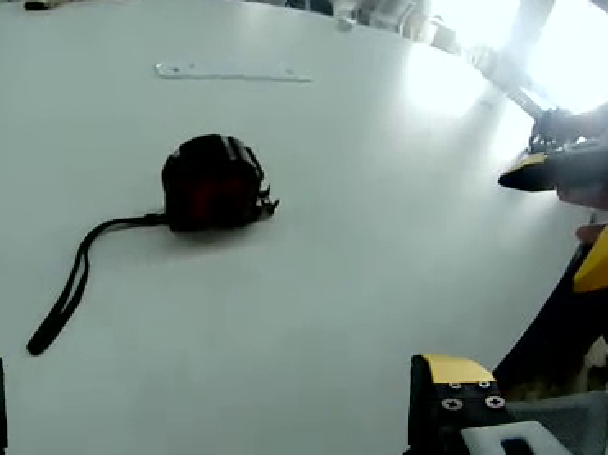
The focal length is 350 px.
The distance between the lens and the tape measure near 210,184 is 0.27 m.
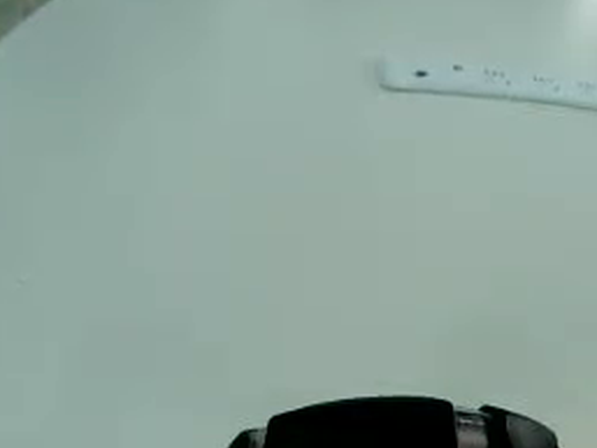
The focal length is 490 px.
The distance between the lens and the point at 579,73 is 0.37 m.
